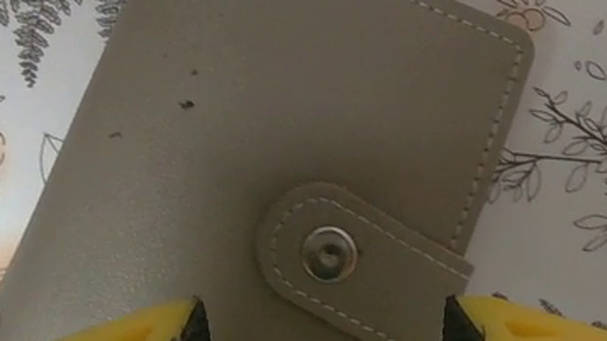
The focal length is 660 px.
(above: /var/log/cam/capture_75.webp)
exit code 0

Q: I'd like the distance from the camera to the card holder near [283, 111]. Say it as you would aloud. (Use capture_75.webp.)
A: Thirteen centimetres
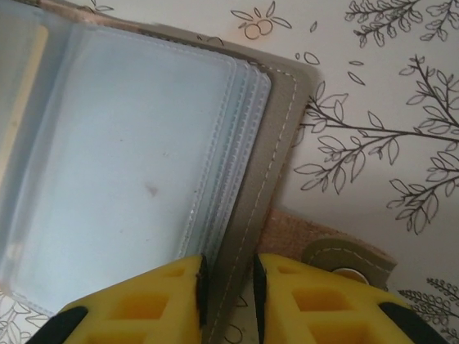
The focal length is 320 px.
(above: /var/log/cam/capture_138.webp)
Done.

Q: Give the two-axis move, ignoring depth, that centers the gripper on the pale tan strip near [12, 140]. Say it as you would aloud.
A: Seven centimetres to the left / three centimetres up
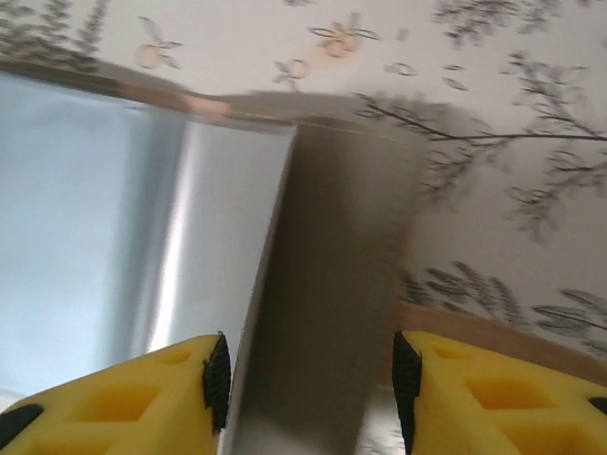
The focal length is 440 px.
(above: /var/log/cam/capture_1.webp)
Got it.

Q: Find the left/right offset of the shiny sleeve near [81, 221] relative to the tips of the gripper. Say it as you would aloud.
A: Seven centimetres to the left
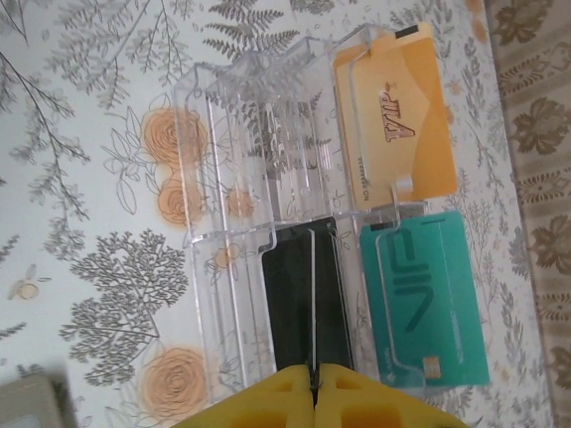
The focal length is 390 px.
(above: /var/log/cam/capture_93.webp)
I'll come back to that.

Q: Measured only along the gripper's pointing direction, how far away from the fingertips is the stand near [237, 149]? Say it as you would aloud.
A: Nineteen centimetres
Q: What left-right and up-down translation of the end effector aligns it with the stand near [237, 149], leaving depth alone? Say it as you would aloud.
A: Five centimetres to the left / two centimetres up
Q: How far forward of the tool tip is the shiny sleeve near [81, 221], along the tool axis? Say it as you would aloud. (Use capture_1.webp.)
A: Five centimetres
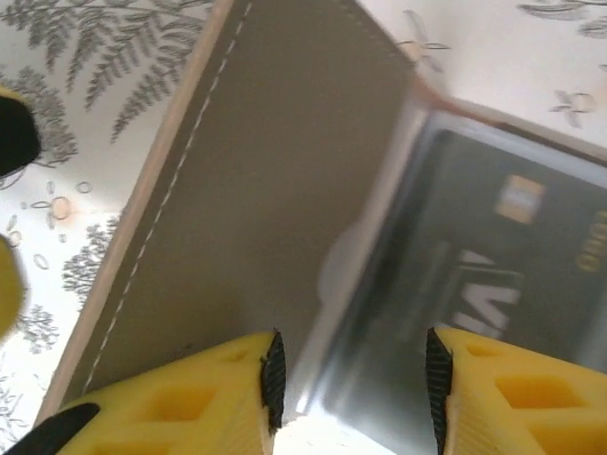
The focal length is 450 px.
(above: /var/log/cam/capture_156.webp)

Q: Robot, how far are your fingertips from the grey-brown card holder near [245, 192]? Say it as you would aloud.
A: Four centimetres
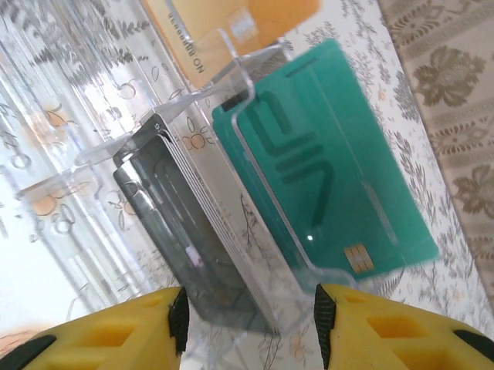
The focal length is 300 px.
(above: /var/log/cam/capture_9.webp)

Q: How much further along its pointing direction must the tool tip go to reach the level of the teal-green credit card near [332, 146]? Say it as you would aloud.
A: Three centimetres
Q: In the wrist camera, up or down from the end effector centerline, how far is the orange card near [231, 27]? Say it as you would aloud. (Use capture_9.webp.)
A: Eight centimetres up
